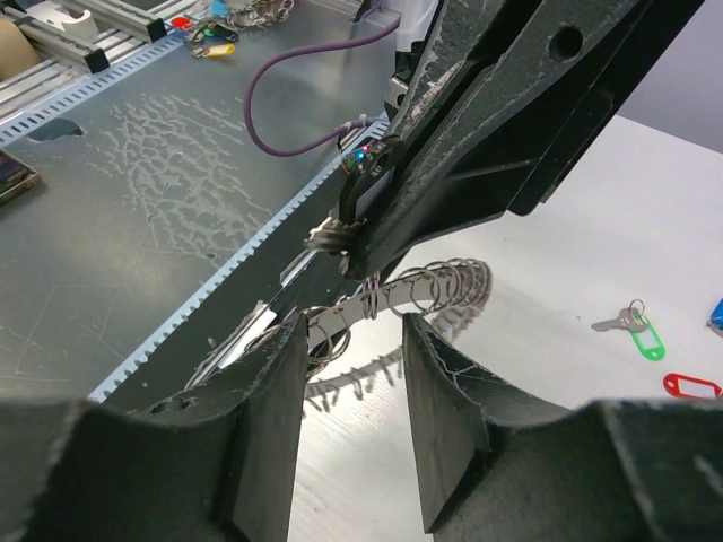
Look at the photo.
Comparing the spot at pixel 44,200 and the spot at pixel 504,173, the smaller distance from the camera belongs to the spot at pixel 504,173.
The z-distance from the camera to the spot at pixel 227,279 is 426 mm.
The camera sees the spot at pixel 557,90 at a depth of 131 mm.
